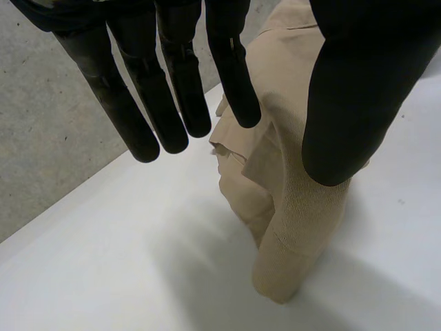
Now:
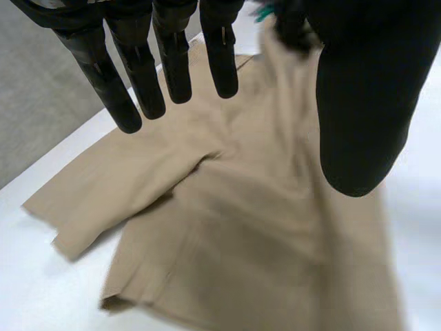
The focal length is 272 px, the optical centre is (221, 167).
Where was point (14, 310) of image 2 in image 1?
[84, 297]
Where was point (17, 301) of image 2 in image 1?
[87, 287]
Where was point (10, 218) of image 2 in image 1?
[89, 207]
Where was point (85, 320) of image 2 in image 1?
[160, 318]
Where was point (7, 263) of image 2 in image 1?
[82, 248]
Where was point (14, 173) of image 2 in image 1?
[96, 168]
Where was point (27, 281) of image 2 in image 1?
[99, 268]
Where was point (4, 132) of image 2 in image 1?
[93, 126]
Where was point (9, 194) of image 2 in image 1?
[91, 186]
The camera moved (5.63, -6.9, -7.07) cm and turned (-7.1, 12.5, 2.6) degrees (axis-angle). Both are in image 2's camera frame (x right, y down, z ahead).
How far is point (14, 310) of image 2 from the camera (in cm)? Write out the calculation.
In image 1: (84, 297)
Lens distortion: small
Without the rotation = (84, 297) rotated by (7.1, -12.5, -2.6) degrees = (16, 281)
Disparity in y = 281 − 310 = -29 px
Pixels from centre = 281 − 167 = 114 px
Depth = (focal length × move down − pixels from centre × move ahead) ÷ disparity = (272 × (-6.9) − 114 × (-7.07)) ÷ (-29) = (-1876.8 − (-805.98)) ÷ (-29) = -1070.82 ÷ (-29) = 36.9 cm
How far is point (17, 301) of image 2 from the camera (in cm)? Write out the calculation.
In image 1: (87, 287)
Lens distortion: small
Without the rotation = (87, 287) rotated by (7.1, -12.5, -2.6) degrees = (18, 270)
Disparity in y = 270 − 301 = -31 px
Pixels from centre = 270 − 167 = 103 px
Depth = (focal length × move down − pixels from centre × move ahead) ÷ disparity = (272 × (-6.9) − 103 × (-7.07)) ÷ (-31) = (-1876.8 − (-728.21)) ÷ (-31) = -1148.59 ÷ (-31) = 37.1 cm
